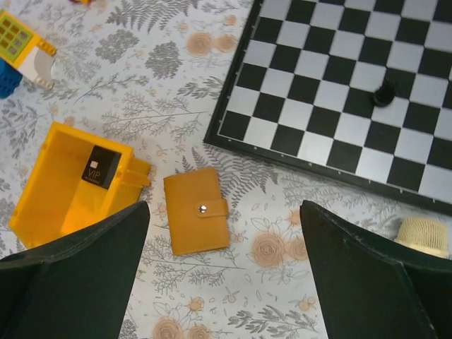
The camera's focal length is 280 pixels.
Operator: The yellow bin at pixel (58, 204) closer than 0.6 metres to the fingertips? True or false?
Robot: True.
